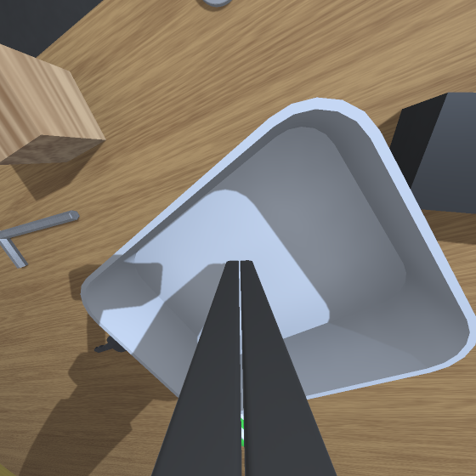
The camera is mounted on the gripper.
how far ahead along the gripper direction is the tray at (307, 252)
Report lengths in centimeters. around 0.8 cm
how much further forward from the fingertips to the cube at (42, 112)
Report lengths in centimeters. around 2.1 cm
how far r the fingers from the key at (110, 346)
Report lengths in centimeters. around 17.7 cm
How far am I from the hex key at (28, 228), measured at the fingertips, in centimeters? around 16.5 cm
